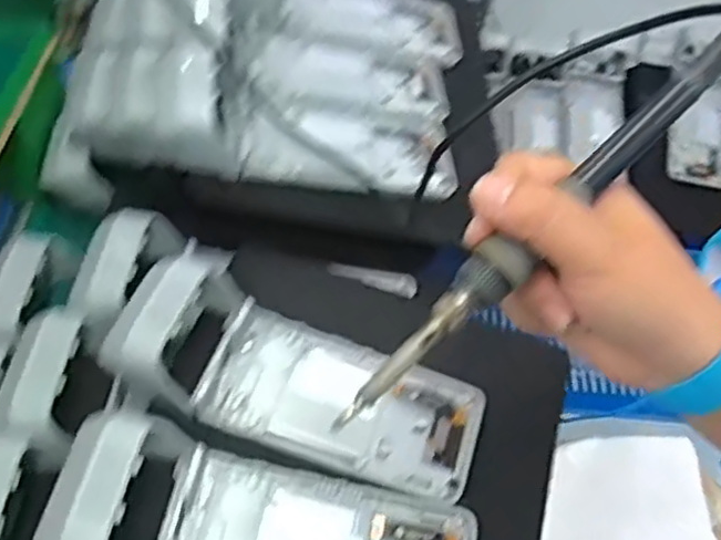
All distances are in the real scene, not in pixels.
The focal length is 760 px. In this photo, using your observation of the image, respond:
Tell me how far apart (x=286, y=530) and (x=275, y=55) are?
0.380 meters

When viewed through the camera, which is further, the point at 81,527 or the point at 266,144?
the point at 266,144

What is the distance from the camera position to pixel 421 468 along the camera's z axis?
446mm

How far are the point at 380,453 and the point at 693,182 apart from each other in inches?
29.15

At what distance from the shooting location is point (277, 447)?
1.455ft

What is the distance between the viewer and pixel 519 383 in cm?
49.7

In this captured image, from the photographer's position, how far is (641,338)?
0.276 metres

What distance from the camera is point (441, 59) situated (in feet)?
2.226

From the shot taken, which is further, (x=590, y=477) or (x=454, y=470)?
(x=590, y=477)

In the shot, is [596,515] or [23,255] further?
[596,515]

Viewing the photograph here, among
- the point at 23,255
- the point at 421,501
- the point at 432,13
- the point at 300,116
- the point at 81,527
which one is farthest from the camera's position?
the point at 432,13

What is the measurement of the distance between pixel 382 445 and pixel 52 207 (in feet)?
1.087

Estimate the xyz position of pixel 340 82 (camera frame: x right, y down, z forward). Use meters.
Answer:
(-0.016, -0.155, 0.628)

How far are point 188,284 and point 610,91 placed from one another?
2.644 feet

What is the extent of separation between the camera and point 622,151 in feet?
0.910

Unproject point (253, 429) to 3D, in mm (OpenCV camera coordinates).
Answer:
(-64, 95, 451)

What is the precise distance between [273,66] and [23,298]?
0.866ft

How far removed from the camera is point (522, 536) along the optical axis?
439 millimetres

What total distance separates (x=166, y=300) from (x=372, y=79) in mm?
284

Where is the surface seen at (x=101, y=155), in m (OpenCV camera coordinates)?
(-0.196, -0.087, 0.576)

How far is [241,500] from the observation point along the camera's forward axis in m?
0.420

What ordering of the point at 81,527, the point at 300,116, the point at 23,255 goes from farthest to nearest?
the point at 300,116 > the point at 23,255 > the point at 81,527

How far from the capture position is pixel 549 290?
0.280m
